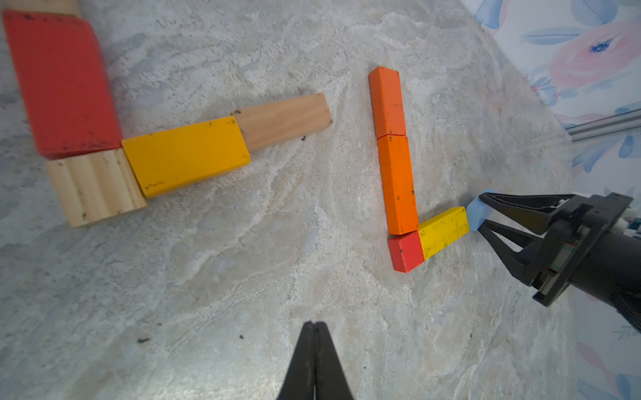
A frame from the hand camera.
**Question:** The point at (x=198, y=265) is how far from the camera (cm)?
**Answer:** Around 14.0 cm

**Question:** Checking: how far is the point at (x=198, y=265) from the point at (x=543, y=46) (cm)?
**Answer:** Around 62.9 cm

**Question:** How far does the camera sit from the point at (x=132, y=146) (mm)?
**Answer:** Around 115 mm

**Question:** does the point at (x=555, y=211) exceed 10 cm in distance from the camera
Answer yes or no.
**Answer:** Yes

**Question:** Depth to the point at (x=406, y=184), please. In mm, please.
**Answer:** Around 218 mm

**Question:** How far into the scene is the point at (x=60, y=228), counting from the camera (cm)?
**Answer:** Around 11.1 cm

